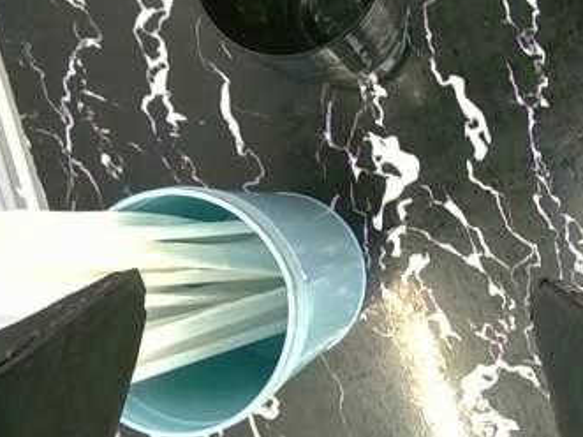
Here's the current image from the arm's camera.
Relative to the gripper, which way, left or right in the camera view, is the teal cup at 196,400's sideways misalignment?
left
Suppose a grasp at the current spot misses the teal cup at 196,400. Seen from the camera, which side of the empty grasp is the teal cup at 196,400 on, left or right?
left
